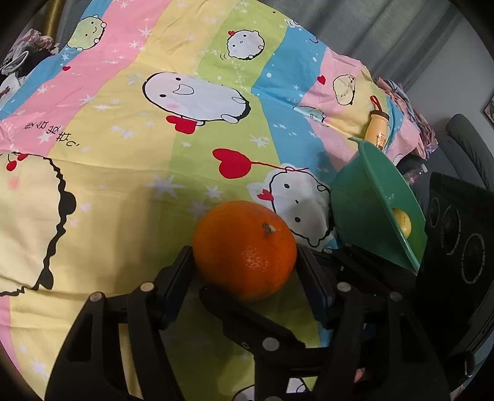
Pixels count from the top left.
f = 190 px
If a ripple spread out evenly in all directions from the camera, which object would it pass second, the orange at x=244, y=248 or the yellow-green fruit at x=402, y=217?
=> the yellow-green fruit
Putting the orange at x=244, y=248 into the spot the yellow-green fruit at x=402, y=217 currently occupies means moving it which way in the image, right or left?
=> right
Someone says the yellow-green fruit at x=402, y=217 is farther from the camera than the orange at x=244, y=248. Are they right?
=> yes
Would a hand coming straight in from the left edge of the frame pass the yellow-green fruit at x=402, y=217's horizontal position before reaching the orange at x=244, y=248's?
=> no
